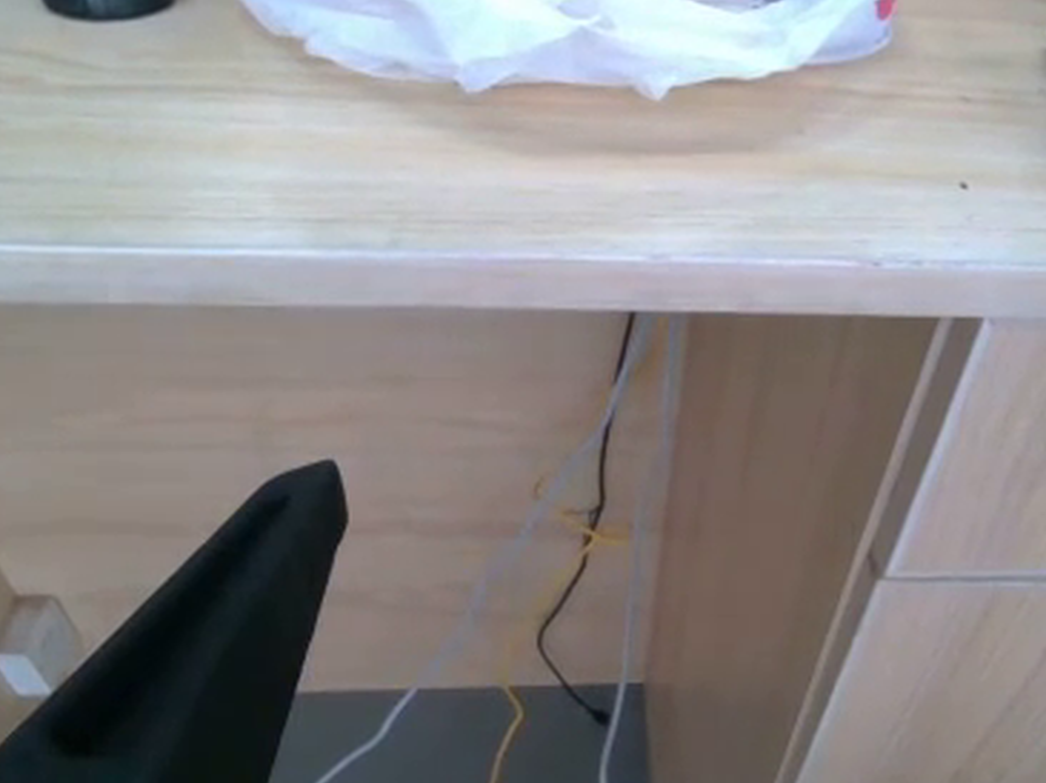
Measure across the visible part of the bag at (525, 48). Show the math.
Real size: about 21.4 cm
Endpoints: (310, 48), (875, 48)
Size in the image = 875 - 310 = 565 px
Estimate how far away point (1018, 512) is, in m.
0.38
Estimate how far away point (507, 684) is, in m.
1.24
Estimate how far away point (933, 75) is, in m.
0.36
